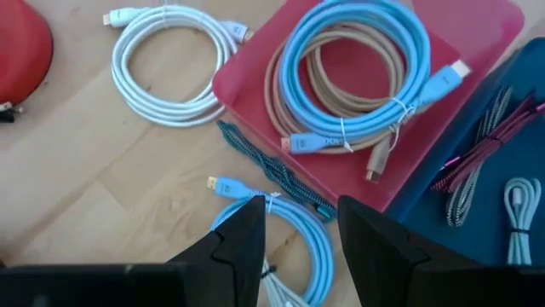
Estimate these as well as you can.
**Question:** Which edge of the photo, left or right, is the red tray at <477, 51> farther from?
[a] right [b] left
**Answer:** b

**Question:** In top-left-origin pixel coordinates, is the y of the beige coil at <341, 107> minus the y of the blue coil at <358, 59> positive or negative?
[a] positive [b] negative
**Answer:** a

